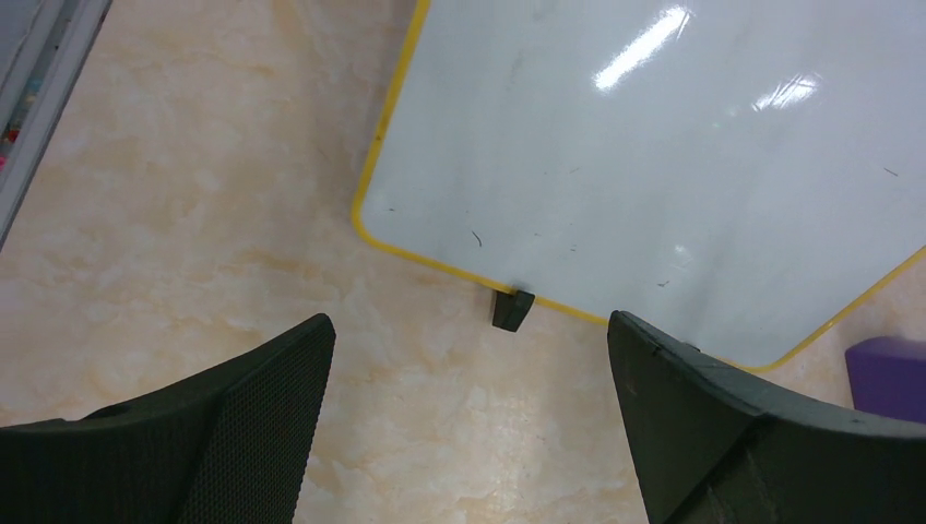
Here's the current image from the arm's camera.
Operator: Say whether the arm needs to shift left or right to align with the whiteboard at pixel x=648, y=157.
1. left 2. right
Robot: 2
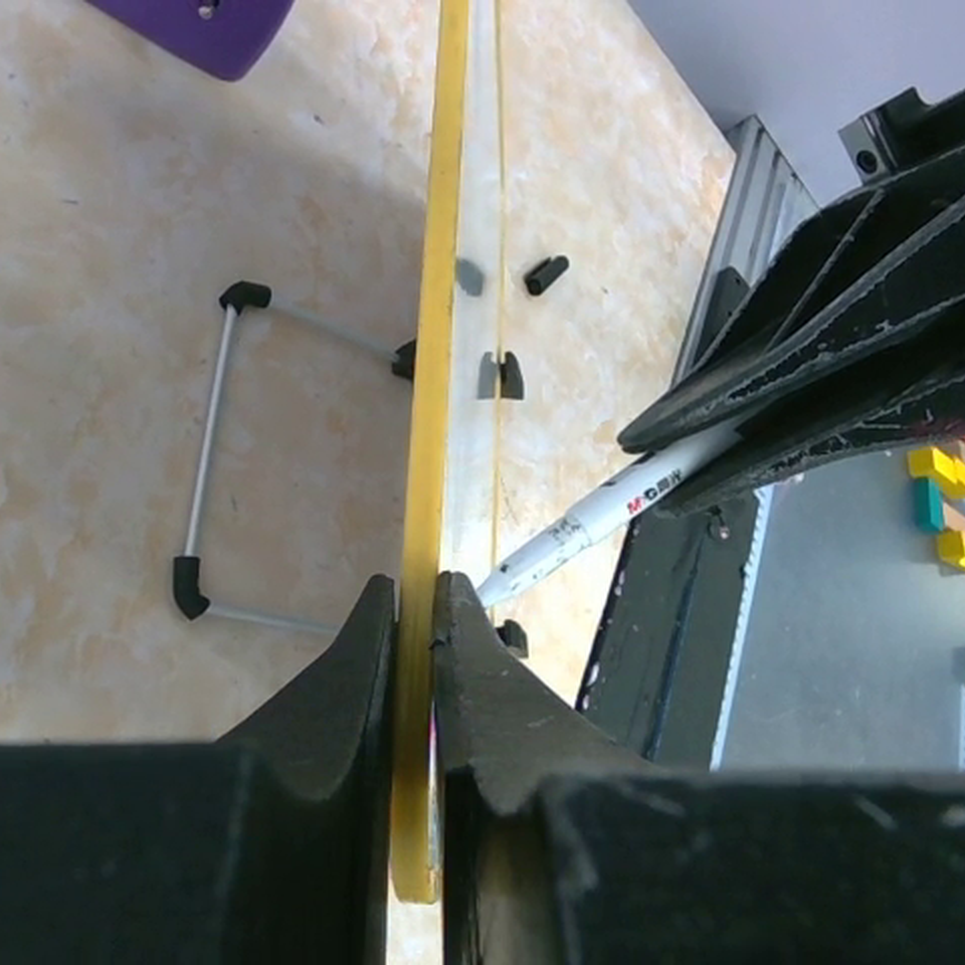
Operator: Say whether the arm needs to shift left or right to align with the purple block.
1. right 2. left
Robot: 2
